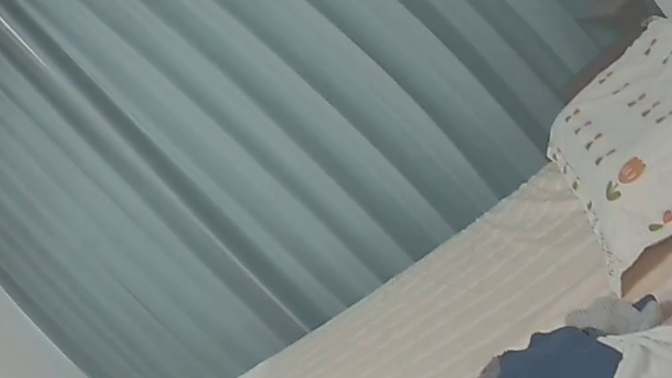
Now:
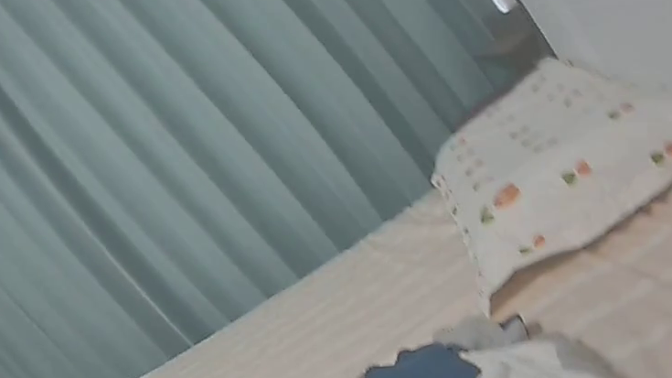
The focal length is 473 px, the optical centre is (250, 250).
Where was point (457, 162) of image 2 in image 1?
[574, 134]
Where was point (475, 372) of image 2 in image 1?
[617, 355]
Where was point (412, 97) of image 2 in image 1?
[518, 67]
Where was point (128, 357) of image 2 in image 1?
[246, 345]
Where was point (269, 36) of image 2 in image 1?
[365, 17]
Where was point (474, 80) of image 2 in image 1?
[580, 44]
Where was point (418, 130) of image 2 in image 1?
[526, 100]
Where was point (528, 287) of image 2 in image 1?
[659, 265]
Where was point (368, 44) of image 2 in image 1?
[468, 16]
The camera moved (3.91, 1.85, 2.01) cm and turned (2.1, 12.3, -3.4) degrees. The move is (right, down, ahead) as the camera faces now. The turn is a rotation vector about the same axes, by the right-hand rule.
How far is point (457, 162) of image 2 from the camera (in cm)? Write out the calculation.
Same point in image 1: (574, 134)
Lens distortion: too large to triangulate
Depth by eye ≈ 97.5 cm
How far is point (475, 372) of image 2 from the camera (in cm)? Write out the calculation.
Same point in image 1: (617, 355)
Lens distortion: too large to triangulate
Depth by eye ≈ 43.1 cm
